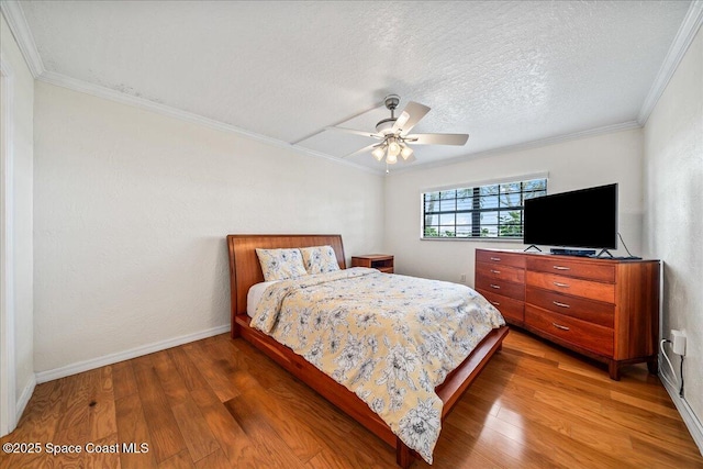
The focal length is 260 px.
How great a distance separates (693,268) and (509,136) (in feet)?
7.21

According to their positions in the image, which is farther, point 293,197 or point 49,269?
point 293,197

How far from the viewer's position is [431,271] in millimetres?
4461

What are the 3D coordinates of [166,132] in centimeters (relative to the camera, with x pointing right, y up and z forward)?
(-185, 102, 256)

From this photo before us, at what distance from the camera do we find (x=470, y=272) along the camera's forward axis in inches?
156

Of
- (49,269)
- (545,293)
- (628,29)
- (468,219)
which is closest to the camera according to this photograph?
(628,29)

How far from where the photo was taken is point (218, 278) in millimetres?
2922

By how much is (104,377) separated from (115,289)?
2.31 feet

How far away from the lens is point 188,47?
5.64ft

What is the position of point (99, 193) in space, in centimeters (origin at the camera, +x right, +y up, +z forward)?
(-217, 35, 220)

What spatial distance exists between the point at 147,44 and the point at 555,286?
12.7 feet

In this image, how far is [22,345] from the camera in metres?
1.72

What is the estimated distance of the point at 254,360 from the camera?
7.66 feet

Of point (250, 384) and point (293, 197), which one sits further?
point (293, 197)

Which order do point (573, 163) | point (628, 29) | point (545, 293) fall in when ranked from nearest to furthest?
point (628, 29) < point (545, 293) < point (573, 163)

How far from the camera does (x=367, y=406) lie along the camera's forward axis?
4.67 ft

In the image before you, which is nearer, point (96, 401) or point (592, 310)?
point (96, 401)

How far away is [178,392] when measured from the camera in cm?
187

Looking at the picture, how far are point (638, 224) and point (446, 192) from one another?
232 centimetres

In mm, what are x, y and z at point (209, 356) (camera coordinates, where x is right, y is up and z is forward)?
(-1343, -1151, 2410)

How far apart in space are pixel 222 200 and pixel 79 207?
3.75 feet

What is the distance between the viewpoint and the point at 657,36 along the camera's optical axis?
62.3 inches

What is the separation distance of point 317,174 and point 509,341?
329cm
